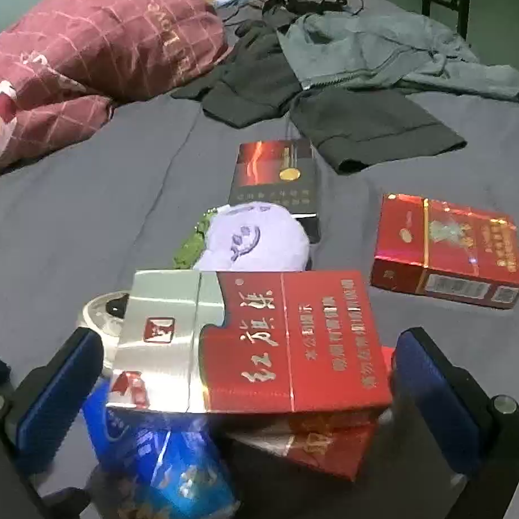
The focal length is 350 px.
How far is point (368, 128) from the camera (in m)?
0.283
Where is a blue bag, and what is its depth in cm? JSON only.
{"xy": [164, 468], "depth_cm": 9.5}
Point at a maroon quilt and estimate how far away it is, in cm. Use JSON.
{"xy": [74, 64], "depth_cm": 33.8}
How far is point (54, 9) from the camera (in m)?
0.370
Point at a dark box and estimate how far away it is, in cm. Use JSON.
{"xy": [276, 177], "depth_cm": 22.0}
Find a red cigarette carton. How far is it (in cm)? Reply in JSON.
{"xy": [450, 255], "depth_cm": 15.2}
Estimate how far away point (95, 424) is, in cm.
11.2
